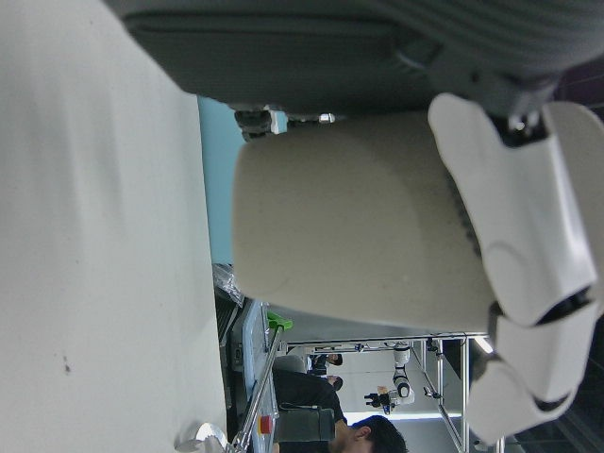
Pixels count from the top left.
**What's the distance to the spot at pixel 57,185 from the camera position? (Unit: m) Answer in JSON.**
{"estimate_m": 0.233}

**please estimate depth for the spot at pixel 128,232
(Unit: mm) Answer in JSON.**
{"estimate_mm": 317}

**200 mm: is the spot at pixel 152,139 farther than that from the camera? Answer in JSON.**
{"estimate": true}

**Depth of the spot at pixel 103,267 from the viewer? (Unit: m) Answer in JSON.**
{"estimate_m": 0.277}

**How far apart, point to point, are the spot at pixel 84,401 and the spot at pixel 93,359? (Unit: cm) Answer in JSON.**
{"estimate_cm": 2.4}

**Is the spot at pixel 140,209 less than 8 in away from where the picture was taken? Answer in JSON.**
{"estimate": false}

